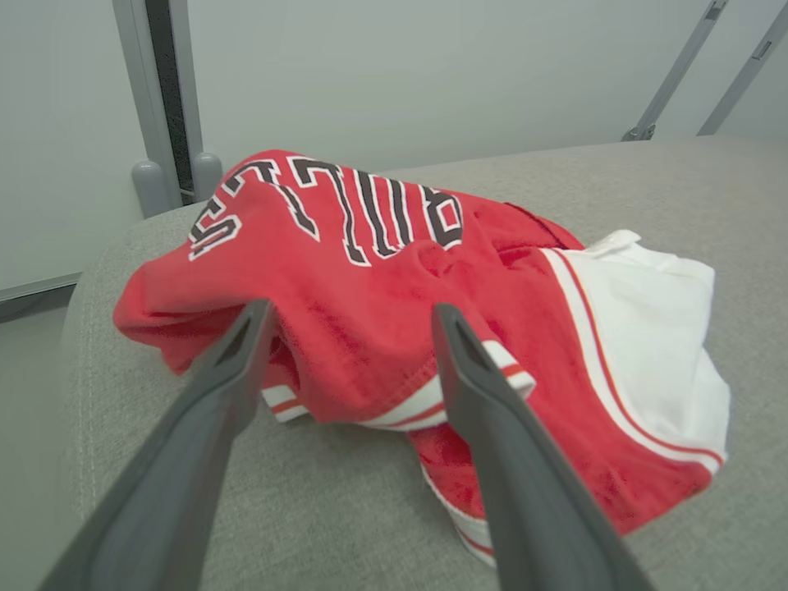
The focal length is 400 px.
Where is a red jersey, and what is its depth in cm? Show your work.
Position in the image: (391, 272)
Opposite edges: (220, 184), (709, 483)
Size in pixels = √((709 - 220)² + (483 - 184)²) = 573 px
True size ≈ 22.3 cm
Distance = focal length · true size / size in pixels = 400 · 22.3 / 573 = 15.6 cm
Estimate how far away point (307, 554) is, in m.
0.142
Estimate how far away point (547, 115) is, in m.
0.827
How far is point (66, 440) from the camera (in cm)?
19.5
